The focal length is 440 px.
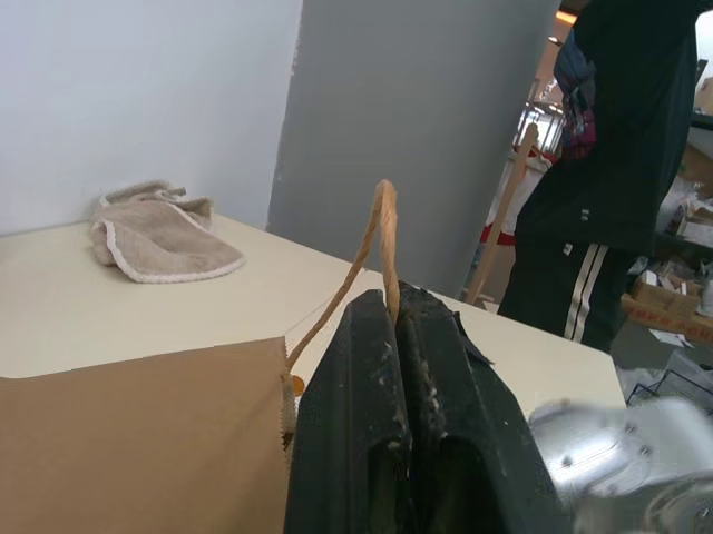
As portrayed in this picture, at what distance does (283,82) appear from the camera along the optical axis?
3.471 ft

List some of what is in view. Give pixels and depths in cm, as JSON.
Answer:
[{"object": "person", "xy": [613, 167], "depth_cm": 84.1}]

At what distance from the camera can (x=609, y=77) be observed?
32.03 inches

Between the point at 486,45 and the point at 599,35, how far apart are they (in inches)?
8.07

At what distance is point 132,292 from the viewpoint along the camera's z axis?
0.509 metres

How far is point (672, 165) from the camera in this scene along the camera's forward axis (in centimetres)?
84.3

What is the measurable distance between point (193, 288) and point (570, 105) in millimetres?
782

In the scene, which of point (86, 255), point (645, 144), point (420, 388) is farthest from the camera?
point (645, 144)

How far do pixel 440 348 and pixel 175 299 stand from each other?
50.0 cm

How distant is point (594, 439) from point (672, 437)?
32 millimetres

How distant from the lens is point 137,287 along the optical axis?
0.523 m

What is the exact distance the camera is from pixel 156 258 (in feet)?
1.929

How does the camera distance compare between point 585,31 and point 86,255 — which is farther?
point 585,31

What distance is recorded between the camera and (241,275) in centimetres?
60.9

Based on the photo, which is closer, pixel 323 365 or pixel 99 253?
pixel 323 365

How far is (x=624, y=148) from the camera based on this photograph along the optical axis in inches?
32.74

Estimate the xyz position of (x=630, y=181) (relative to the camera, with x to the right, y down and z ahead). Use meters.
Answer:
(0.518, -0.169, 0.832)

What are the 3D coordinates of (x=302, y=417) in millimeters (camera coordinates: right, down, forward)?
(-8, 21, 63)
